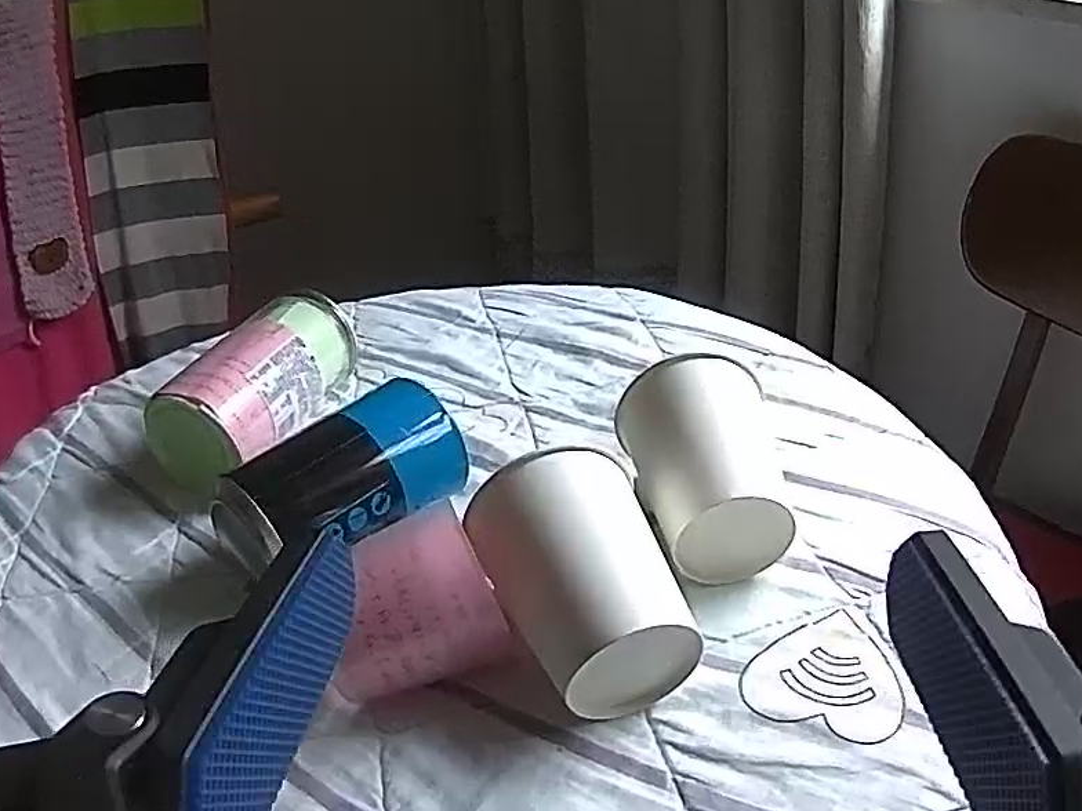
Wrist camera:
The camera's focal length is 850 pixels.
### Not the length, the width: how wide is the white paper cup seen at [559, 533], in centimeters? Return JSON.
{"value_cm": 5.7}

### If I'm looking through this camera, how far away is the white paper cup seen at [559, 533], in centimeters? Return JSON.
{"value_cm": 29.0}

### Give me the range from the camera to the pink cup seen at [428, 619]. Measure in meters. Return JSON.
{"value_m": 0.275}

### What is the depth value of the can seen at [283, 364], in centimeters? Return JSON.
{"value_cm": 43.2}

